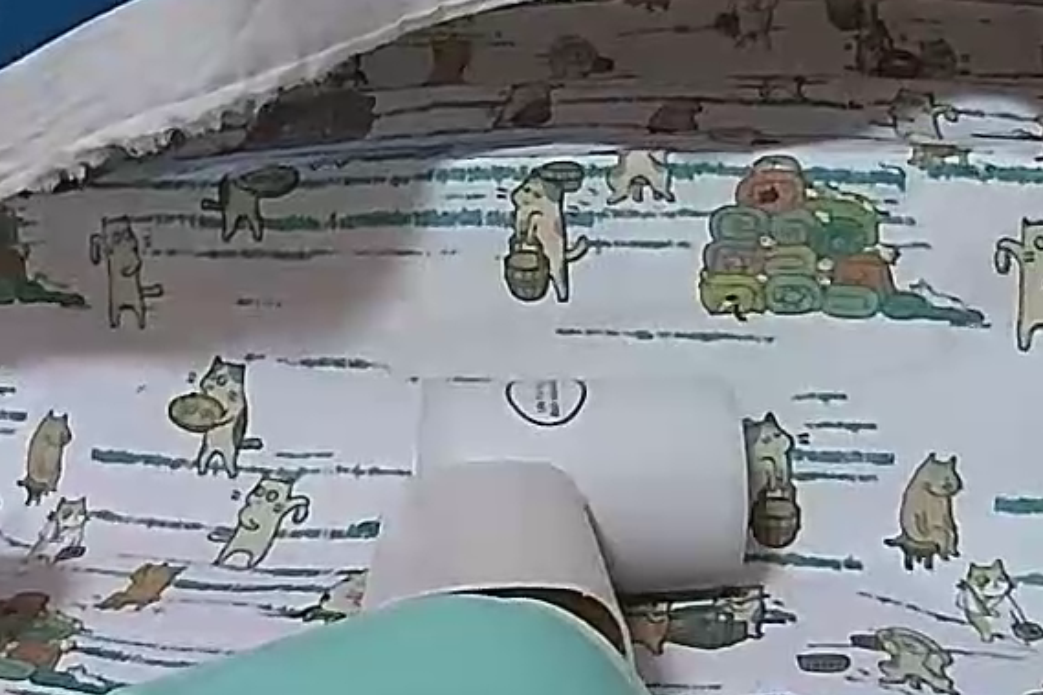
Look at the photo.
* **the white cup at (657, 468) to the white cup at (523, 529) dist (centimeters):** 8
